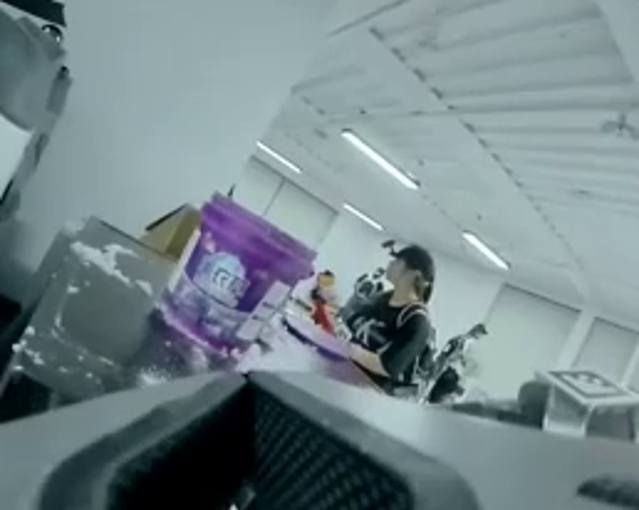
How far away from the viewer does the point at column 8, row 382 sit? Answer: 18.6 cm
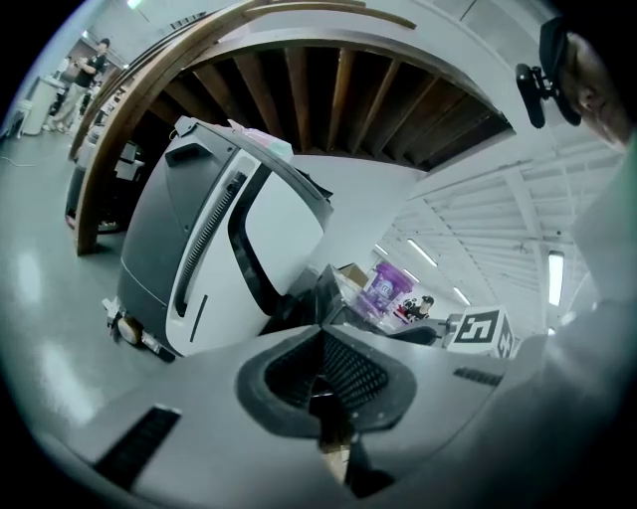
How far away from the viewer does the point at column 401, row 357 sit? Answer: 6.1 cm
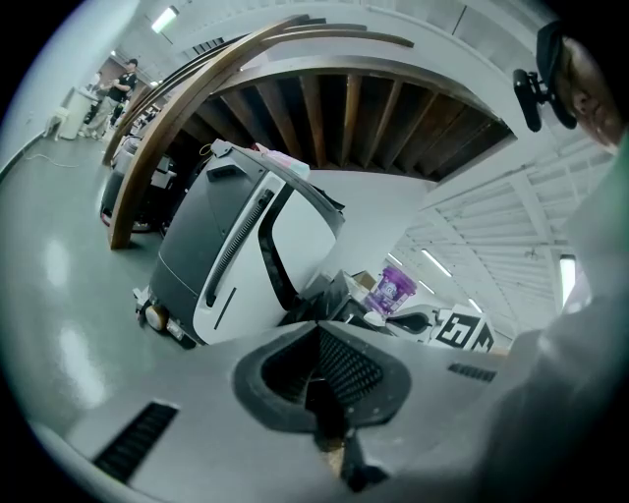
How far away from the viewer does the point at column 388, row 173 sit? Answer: 165.0 cm
